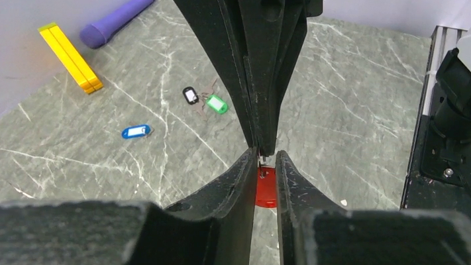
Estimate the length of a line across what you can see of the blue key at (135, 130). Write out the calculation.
Real size ≈ 5.1 cm
Opposite edges: (121, 134), (150, 128)
Size in pixels = √((150 − 121)² + (134 − 128)²) = 30 px
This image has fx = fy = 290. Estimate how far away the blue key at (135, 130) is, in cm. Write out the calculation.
Depth = focal length × real size ÷ size in pixels = 290 × 5.1 ÷ 30 = 49.3 cm
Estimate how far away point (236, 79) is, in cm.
12.7
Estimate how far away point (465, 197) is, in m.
0.390
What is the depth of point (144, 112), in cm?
52.0
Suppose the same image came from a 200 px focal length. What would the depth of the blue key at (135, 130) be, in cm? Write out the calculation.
Depth = focal length × real size ÷ size in pixels = 200 × 5.1 ÷ 30 = 34.0 cm
